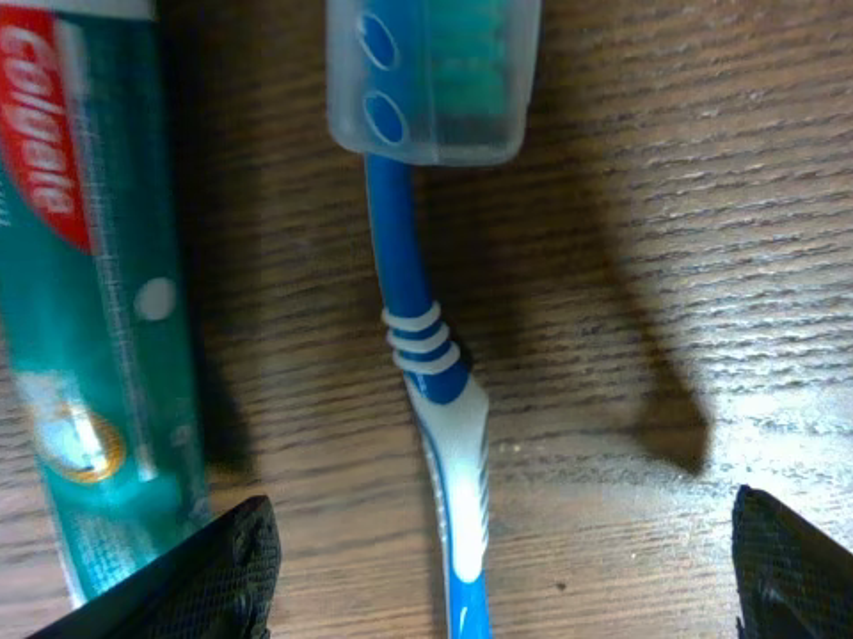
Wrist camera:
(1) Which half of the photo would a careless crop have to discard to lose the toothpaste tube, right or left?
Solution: left
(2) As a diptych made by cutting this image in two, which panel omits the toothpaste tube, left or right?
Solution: right
